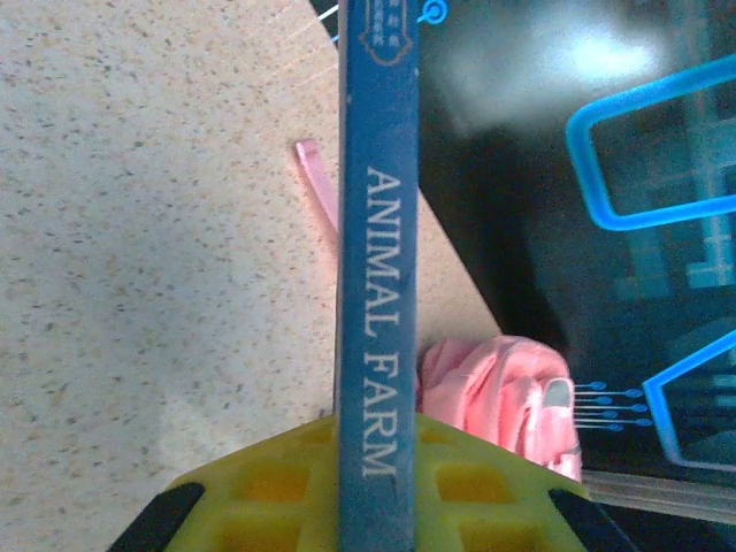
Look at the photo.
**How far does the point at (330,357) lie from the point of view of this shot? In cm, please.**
about 31.1 cm

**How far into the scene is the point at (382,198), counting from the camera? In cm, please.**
about 5.8 cm

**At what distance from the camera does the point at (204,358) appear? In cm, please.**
about 23.5 cm

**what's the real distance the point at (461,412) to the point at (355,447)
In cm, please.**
about 28.0 cm

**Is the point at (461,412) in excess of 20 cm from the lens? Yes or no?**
yes

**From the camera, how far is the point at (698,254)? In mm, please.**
about 398 mm

